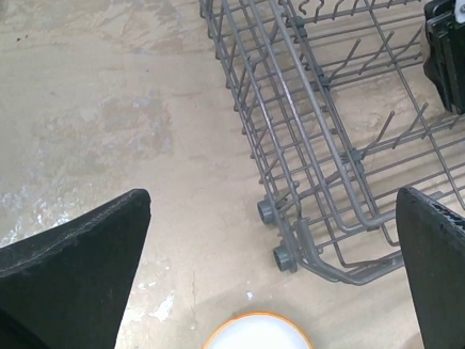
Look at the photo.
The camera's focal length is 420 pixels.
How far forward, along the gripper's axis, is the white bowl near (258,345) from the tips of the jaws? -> Approximately 3.4 cm.
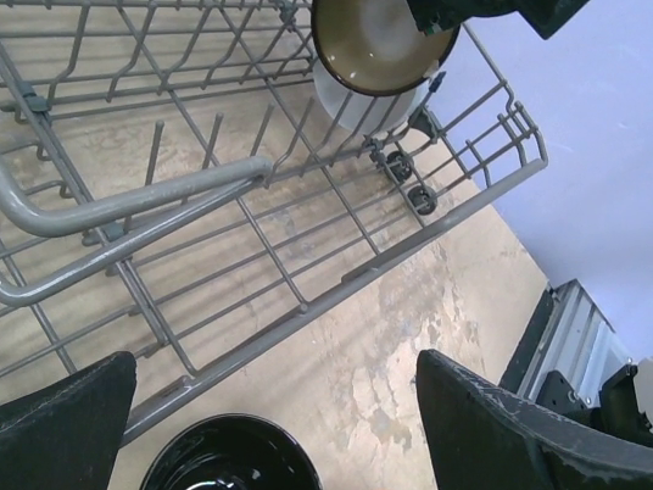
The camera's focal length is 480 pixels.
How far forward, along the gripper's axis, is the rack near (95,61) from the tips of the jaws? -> Approximately 31.7 cm.
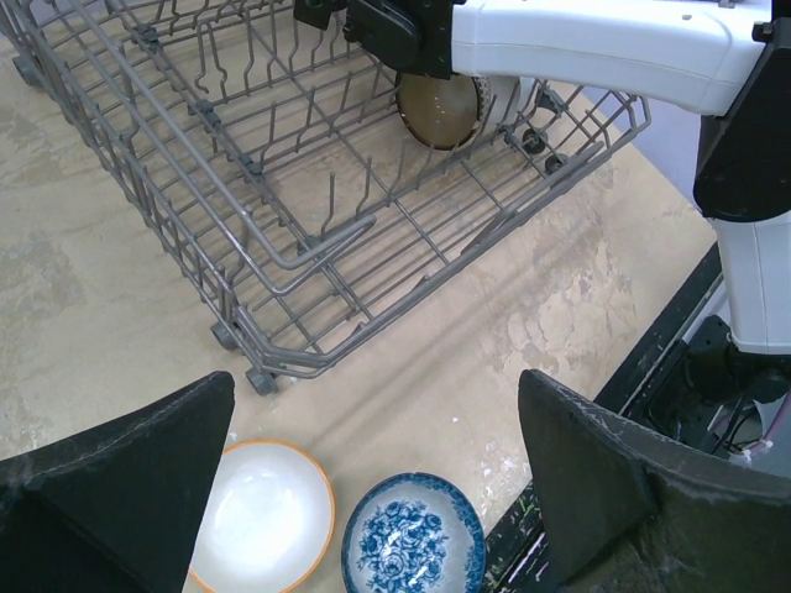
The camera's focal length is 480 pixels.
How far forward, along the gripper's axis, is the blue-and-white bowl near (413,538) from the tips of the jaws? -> Approximately 4.8 cm.
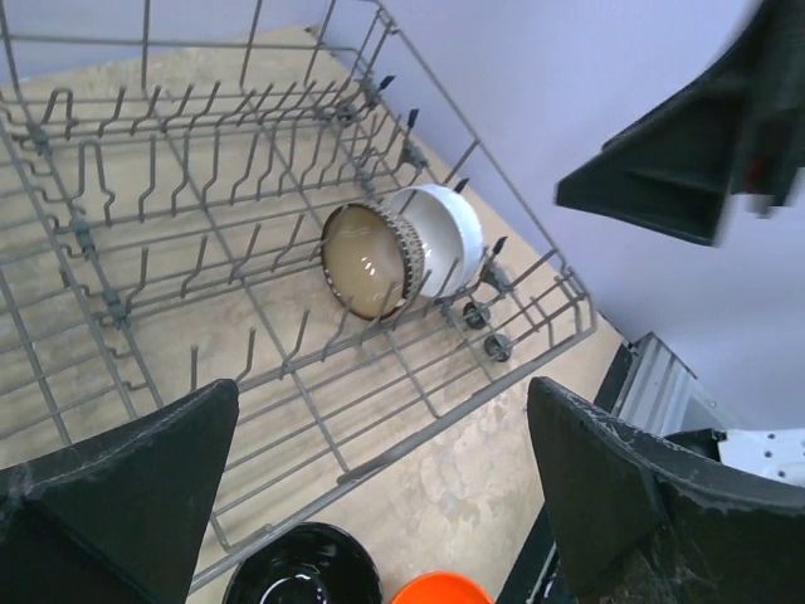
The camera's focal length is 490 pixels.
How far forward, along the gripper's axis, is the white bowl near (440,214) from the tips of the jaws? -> Approximately 30.4 cm.
